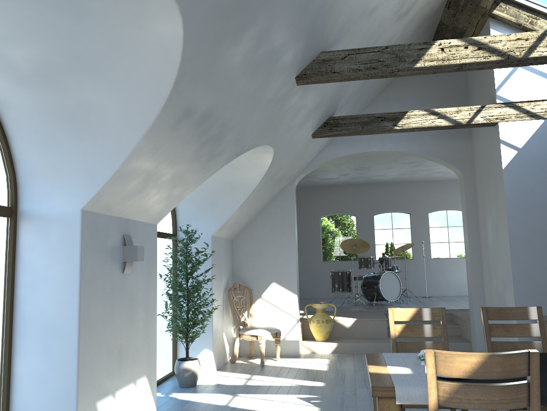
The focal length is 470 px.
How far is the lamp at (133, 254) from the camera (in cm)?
393.2
